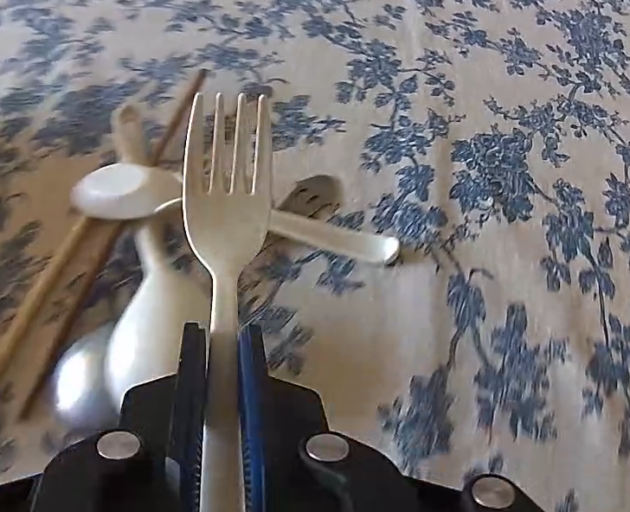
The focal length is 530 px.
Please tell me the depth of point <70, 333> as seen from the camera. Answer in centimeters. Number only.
20.6

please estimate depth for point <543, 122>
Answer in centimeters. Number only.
29.4

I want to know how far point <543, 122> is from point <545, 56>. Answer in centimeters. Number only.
7.7

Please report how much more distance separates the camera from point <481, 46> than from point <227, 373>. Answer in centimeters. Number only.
21.5

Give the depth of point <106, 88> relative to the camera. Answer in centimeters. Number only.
29.5

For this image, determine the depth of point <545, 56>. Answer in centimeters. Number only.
33.4

